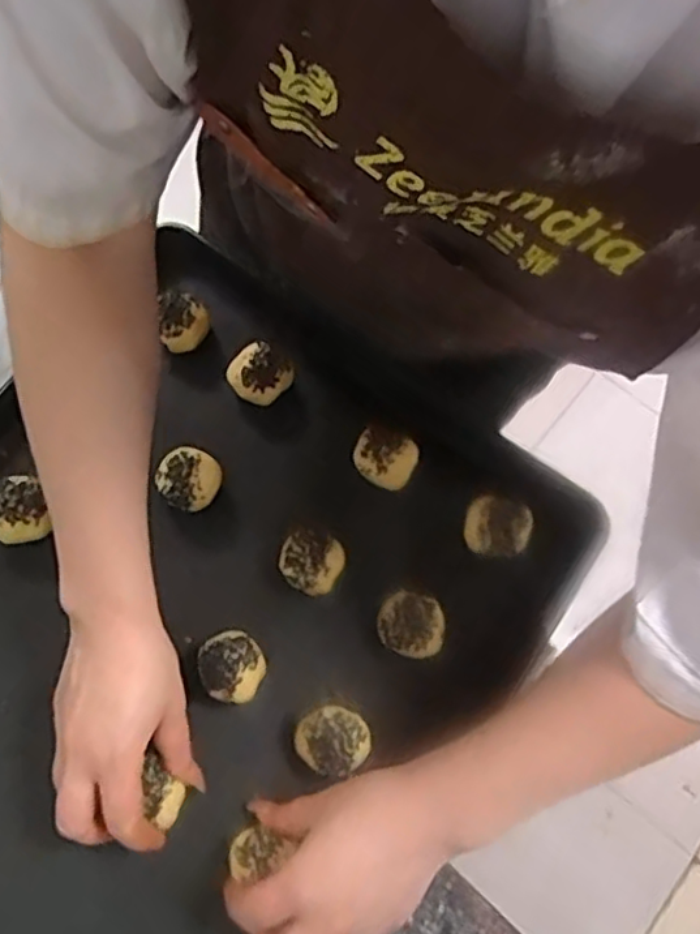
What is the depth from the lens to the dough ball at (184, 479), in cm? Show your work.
Edge pixels: (153, 479), (222, 479)
True size across the line of sight ≈ 4.9 cm
Size in the image = 222 - 153 = 69 px
Focal length ≈ 780 px
Distance = focal length · true size / size in the image = 780 · 4.9 / 69 = 55.4 cm
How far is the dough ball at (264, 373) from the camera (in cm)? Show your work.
Edge pixels: (236, 396), (283, 353)
True size across the line of sight ≈ 4.6 cm
Size in the image = √((283 - 236)² + (396 - 353)²) = 64 px
Distance = focal length · true size / size in the image = 780 · 4.6 / 64 = 56.1 cm
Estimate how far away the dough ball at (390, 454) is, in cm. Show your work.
Edge pixels: (354, 445), (414, 471)
True size across the line of sight ≈ 4.6 cm
Size in the image = √((414 - 354)² + (471 - 445)²) = 65 px
Distance = focal length · true size / size in the image = 780 · 4.6 / 65 = 55.2 cm
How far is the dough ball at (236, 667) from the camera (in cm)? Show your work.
Edge pixels: (232, 629), (232, 704)
True size across the line of sight ≈ 4.9 cm
Size in the image = 704 - 629 = 75 px
Distance = focal length · true size / size in the image = 780 · 4.9 / 75 = 51.0 cm
